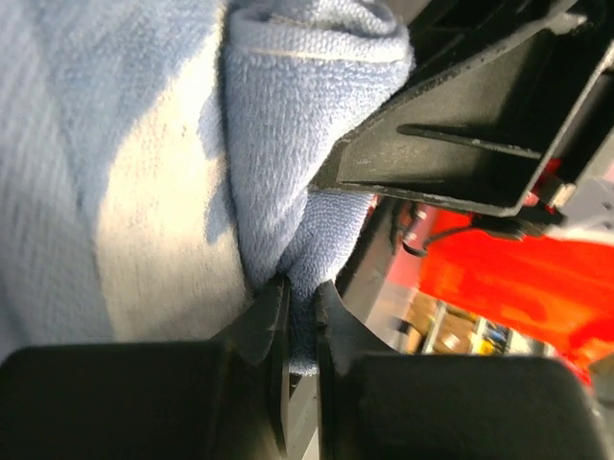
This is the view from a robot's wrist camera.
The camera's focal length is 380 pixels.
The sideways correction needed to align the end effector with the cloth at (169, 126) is 1.4 in to the left.
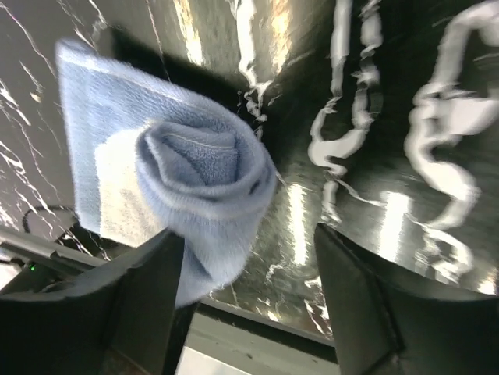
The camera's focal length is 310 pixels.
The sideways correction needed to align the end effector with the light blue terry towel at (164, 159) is 1.4 in to the left.
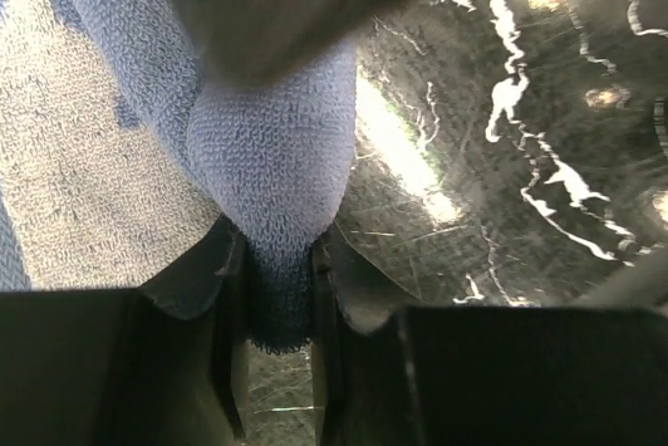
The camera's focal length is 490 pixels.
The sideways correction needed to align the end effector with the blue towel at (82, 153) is 2.1 in to the left.
